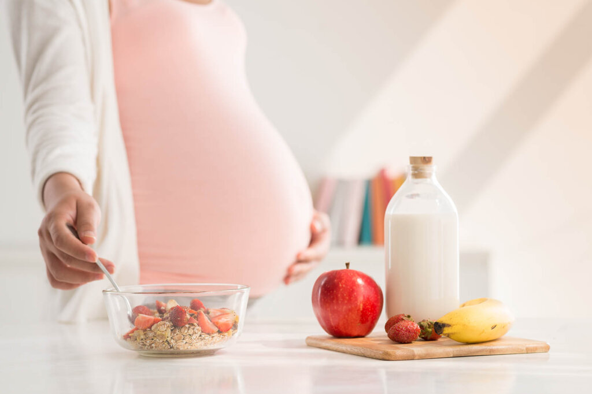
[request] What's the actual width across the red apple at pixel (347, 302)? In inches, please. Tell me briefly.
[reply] The red apple at pixel (347, 302): about 3.5 inches.
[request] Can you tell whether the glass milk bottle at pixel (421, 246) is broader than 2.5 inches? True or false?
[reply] true
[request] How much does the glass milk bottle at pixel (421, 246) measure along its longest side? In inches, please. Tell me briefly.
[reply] 8.0 inches end to end.
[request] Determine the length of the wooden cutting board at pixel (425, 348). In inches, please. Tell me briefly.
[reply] About 11.3 inches, I think.
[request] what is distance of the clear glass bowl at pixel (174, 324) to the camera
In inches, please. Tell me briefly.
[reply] Roughly 44.9 inches from the viewpoint.
